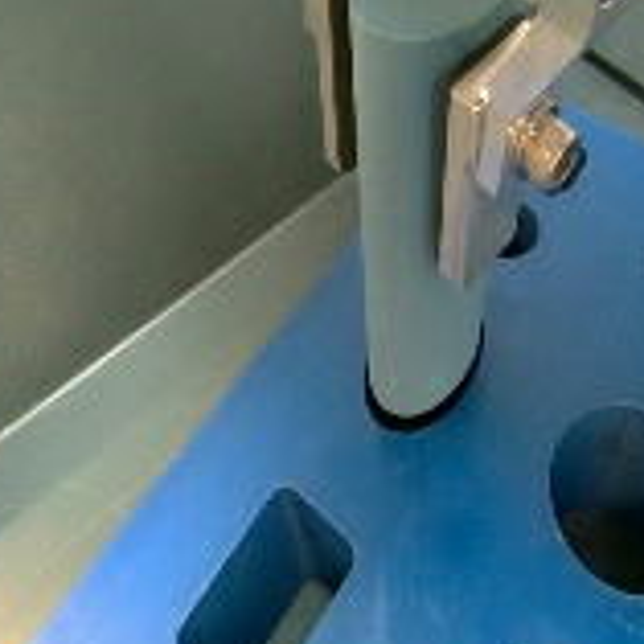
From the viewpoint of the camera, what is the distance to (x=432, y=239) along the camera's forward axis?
0.14 m

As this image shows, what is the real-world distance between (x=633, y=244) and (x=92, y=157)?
0.668 feet

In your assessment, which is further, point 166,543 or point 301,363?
point 301,363

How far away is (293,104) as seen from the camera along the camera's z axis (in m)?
0.29

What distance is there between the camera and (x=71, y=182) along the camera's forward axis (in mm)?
258

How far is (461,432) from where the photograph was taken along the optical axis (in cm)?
18.3

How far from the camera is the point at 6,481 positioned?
260 millimetres

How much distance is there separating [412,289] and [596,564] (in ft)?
0.34

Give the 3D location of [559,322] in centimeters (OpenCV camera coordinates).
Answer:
(7.5, 0.0, 19.6)

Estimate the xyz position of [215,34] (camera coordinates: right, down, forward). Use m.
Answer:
(-0.044, -0.089, 0.268)

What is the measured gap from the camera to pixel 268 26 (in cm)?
27.8

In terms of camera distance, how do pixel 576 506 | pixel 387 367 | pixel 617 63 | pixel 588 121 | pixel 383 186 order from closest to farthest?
pixel 383 186, pixel 387 367, pixel 576 506, pixel 588 121, pixel 617 63

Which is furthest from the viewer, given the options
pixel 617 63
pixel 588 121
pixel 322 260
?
pixel 617 63

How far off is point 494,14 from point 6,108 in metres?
0.20

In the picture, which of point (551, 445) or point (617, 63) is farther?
point (617, 63)

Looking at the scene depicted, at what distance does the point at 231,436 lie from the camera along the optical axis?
195mm

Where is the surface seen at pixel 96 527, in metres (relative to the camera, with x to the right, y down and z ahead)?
(-0.082, 0.056, 0.243)

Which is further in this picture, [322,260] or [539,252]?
[322,260]

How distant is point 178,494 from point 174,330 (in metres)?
0.10

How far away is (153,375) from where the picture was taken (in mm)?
274

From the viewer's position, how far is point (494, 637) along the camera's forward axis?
0.505ft

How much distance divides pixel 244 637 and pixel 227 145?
0.16 metres

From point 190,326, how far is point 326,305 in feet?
0.30
